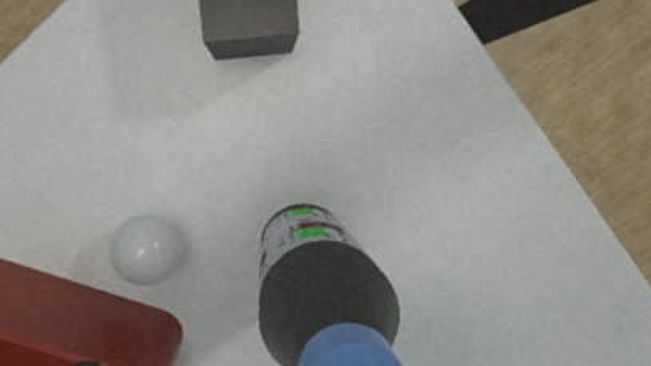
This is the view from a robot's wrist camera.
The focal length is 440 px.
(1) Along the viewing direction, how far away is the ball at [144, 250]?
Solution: 22.9 cm
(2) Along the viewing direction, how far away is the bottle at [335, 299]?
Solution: 14.6 cm
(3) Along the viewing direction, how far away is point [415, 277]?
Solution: 29.8 cm
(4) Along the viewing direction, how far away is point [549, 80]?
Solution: 113.9 cm
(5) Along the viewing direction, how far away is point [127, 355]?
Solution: 21.1 cm
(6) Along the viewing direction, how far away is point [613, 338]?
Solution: 32.2 cm
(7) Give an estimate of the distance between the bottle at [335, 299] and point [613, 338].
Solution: 26.4 cm
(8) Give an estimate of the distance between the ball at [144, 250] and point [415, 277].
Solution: 17.2 cm
